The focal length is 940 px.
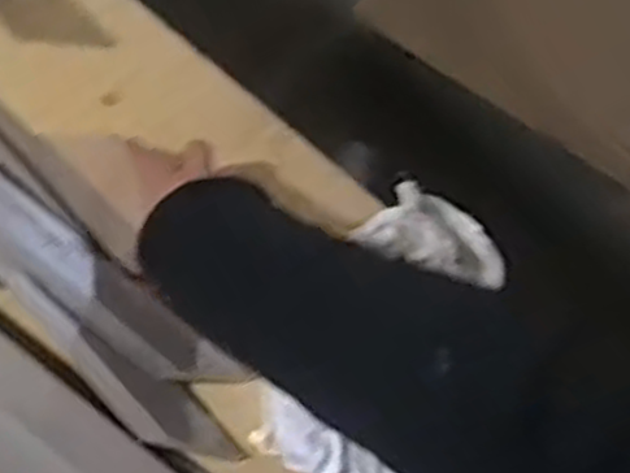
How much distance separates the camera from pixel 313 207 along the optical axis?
666 mm

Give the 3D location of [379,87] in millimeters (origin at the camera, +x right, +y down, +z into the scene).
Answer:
(95, -246, 1662)

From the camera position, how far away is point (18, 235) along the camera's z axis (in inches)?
22.24

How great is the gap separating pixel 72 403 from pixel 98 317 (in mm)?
57

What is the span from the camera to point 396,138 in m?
1.71

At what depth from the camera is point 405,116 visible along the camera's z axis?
1.68 m

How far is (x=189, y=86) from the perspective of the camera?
700 millimetres

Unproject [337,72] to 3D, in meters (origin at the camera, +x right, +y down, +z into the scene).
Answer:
(0.026, -0.277, 1.675)

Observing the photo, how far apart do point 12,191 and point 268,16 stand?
44.86 inches

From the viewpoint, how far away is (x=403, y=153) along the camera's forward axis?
1720 millimetres

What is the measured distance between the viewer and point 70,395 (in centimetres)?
53.5

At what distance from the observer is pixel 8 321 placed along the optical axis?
1.882 feet

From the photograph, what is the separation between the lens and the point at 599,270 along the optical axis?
179.8cm

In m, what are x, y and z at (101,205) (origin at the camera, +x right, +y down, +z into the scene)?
(-0.141, -0.021, 0.615)
